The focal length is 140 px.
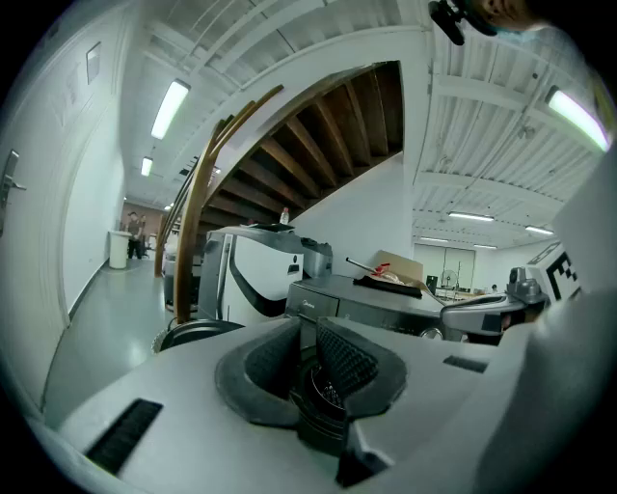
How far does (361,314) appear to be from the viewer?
0.392m

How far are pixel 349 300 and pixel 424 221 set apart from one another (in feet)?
15.924

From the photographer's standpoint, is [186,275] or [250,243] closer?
[250,243]

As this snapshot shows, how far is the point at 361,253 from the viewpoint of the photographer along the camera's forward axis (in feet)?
5.888

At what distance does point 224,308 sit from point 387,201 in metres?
2.020

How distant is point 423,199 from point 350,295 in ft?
11.952

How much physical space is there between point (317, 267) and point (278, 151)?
117.7 cm

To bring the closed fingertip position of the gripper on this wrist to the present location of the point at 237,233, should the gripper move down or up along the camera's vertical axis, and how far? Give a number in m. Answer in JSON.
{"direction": "up", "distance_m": 0.134}

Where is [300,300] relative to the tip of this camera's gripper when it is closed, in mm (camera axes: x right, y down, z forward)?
(-40, 140, 389)

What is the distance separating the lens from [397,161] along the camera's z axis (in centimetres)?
163.7

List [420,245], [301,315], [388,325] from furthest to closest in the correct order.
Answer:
[420,245]
[301,315]
[388,325]

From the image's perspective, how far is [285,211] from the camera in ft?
3.765

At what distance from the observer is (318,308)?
0.456 metres

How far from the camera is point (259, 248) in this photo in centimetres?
77.6

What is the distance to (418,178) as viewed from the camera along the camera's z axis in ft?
6.567

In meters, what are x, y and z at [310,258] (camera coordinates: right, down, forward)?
(0.017, 0.119, 1.454)

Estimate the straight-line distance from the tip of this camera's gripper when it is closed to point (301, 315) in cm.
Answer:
42.3

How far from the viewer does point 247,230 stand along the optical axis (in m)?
0.833

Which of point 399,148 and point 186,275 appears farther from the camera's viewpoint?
point 399,148

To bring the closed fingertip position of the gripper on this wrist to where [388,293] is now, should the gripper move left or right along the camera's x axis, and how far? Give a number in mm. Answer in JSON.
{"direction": "right", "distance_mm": 335}

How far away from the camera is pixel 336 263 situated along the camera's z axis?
1.894 meters

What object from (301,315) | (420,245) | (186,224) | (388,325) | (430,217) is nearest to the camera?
(388,325)

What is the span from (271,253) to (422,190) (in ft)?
10.805

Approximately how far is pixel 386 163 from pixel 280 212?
161.8 centimetres

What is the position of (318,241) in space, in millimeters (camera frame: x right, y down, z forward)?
(132, -64, 2022)

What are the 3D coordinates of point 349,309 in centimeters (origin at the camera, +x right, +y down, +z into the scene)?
(12.2, 19.0, 41.1)

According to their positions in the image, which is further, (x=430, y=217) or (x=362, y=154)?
(x=430, y=217)
